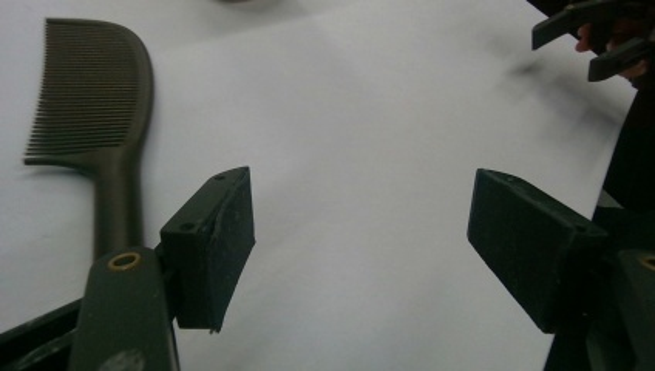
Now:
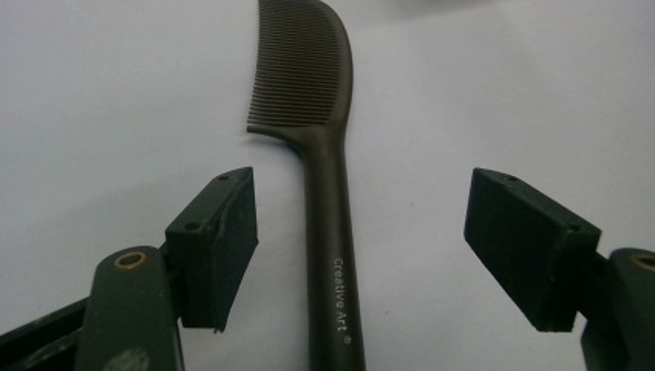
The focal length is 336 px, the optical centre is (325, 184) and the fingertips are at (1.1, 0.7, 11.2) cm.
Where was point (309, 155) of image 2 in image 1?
[99, 178]
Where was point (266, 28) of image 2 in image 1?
[53, 56]
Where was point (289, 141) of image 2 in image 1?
[78, 167]
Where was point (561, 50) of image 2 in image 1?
[372, 52]
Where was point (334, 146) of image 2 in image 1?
[126, 165]
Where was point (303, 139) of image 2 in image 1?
[92, 163]
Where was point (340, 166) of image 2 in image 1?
[133, 184]
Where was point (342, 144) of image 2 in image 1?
[137, 163]
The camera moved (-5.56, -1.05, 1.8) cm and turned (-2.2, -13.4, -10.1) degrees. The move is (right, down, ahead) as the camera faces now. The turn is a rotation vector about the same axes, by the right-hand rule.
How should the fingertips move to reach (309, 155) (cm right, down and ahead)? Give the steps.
Match in image 1: (99, 178)
Lens distortion: small
Without the rotation = (99, 178) rotated by (2.2, 13.4, 10.1) degrees = (203, 138)
Parallax in x = 203 − 309 = -106 px
Pixels from centre = 203 − 325 = -122 px
Depth = (focal length × move right − pixels from centre × move ahead) / parallax = (336 × (-5.56) − (-122) × 1.8) / (-106) = (-1868.16 − (-219.6)) / (-106) = -1648.56 / (-106) = 15.6 cm
Right of the camera = (x − centre x) × depth / focal length = (309 − 325) × 15.6 / 336 = -0.7 cm
Down from the camera = (y − centre y) × depth / focal length = (155 − 184) × 15.6 / 336 = -1.3 cm
From the fingertips = (right, down, depth) − fingertips = (-0.7, -1.3, 15.6) − (1.1, 0.7, 11.2) = (-1.8, -2.0, 4.4) cm
Between the fingers? no
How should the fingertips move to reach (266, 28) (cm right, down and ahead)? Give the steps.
Match in image 1: (53, 56)
Lens distortion: small
Without the rotation = (53, 56) rotated by (2.2, 13.4, 10.1) degrees = (184, 25)
Parallax in x = 184 − 266 = -82 px
Pixels from centre = 184 − 325 = -141 px
Depth = (focal length × move right − pixels from centre × move ahead) / parallax = (336 × (-5.56) − (-141) × 1.8) / (-82) = (-1868.16 − (-253.8)) / (-82) = -1614.36 / (-82) = 19.7 cm
Right of the camera = (x − centre x) × depth / focal length = (266 − 325) × 19.7 / 336 = -3.5 cm
Down from the camera = (y − centre y) × depth / focal length = (28 − 184) × 19.7 / 336 = -9.1 cm
From the fingertips = (right, down, depth) − fingertips = (-3.5, -9.1, 19.7) − (1.1, 0.7, 11.2) = (-4.6, -9.8, 8.5) cm
Between the fingers? no
